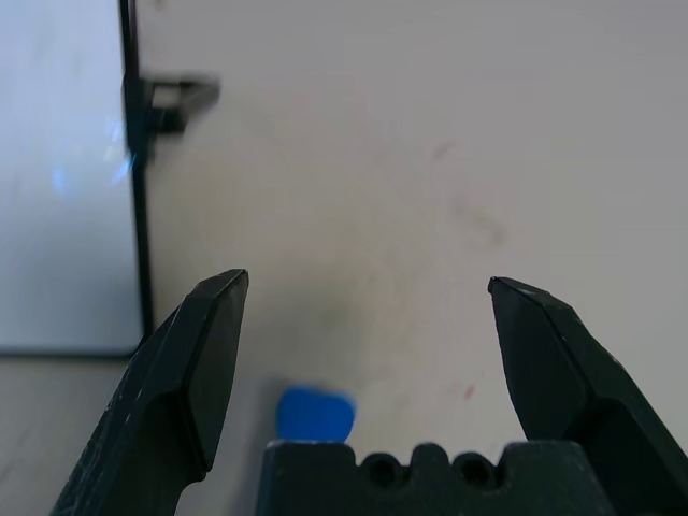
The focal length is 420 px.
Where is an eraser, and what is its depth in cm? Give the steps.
Location: (314, 415)
Edge pixels: (275, 412), (355, 414)
Size in pixels = sqrt((355 - 275)^2 + (414 - 412)^2) = 80 px
Actual size ≈ 3.5 cm
Depth = focal length * actual size / size in pixels = 420 * 3.5 / 80 = 18.4 cm
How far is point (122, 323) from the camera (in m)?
0.19
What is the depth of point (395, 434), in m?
0.19
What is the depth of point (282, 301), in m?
0.21
